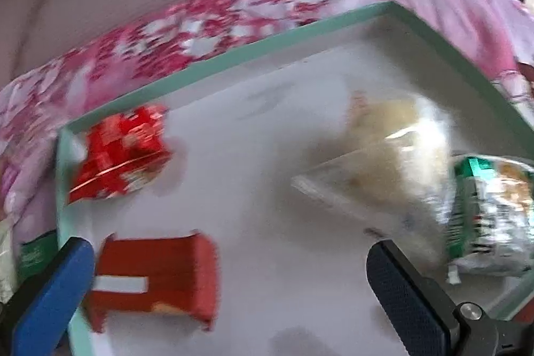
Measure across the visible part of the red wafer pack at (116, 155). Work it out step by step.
Physical size ≈ 5.1 cm
Edges: (111, 115), (122, 195)
Size in the image = √((122 - 111)² + (195 - 115)²) = 81 px
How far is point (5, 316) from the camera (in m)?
0.060
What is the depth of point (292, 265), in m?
0.166
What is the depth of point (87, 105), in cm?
27.7
